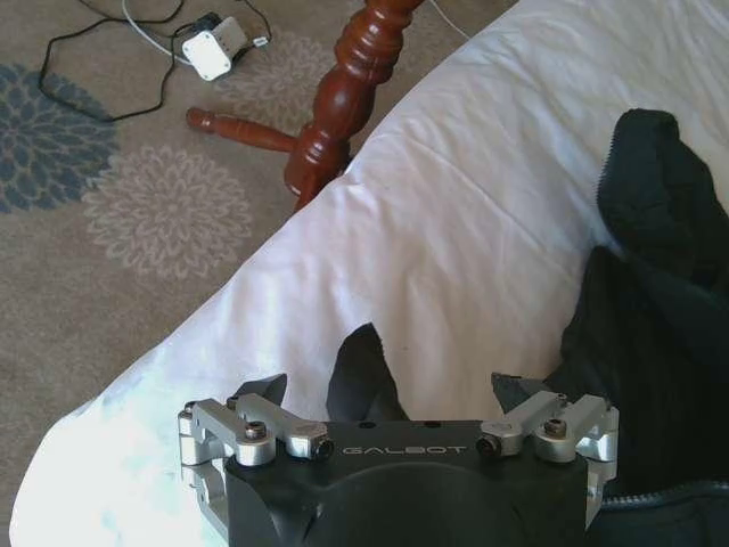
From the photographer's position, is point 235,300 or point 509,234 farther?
point 509,234

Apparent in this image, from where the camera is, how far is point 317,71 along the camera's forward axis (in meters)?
1.353

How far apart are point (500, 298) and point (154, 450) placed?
276 millimetres

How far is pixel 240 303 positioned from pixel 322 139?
0.646 metres

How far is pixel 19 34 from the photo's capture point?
3.283 ft

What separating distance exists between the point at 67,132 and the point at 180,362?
0.939 meters

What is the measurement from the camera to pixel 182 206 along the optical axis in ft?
3.219

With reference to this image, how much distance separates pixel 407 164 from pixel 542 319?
179 mm

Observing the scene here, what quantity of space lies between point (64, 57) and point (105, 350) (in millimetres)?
711

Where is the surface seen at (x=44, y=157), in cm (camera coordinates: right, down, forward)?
(-65.4, -24.8, 90.3)

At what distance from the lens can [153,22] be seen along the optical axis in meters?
1.176

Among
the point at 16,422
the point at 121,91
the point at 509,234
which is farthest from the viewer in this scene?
the point at 121,91

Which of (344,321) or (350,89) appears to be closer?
(344,321)

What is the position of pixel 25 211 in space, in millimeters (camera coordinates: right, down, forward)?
(-647, -130, 844)

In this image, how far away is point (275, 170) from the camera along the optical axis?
3.697 ft

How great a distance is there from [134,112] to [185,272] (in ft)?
1.396

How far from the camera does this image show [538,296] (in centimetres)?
39.7

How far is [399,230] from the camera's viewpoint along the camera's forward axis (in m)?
0.350

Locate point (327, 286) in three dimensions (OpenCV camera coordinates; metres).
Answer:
(-0.027, 0.005, 0.303)

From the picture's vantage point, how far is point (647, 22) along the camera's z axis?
2.714 feet

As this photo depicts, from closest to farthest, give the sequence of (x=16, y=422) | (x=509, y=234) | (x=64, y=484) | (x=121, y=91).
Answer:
(x=64, y=484) → (x=509, y=234) → (x=16, y=422) → (x=121, y=91)

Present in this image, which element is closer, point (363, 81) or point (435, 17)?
point (363, 81)

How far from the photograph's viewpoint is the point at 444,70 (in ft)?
1.742
